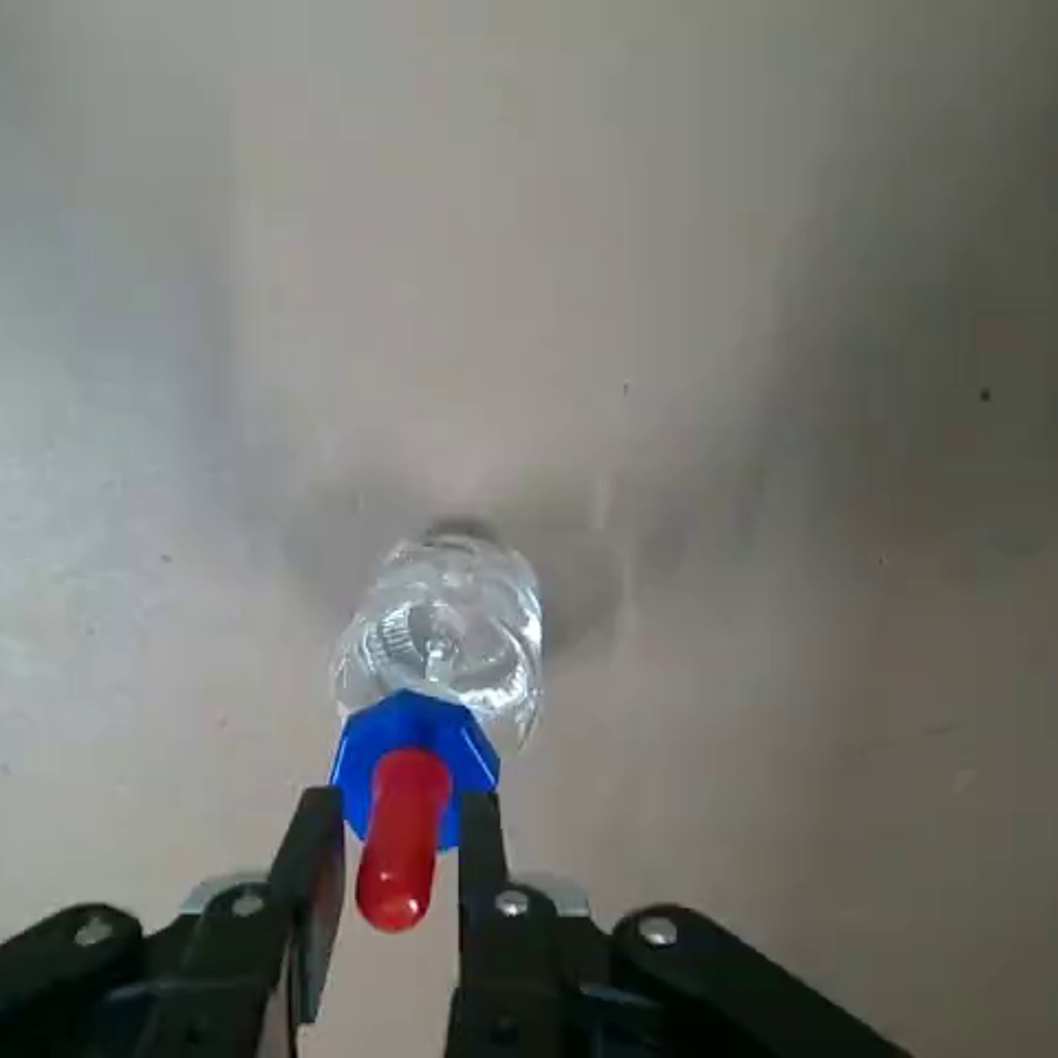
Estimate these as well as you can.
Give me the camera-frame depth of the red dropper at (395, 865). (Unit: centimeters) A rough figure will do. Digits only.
15

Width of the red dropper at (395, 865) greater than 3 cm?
no

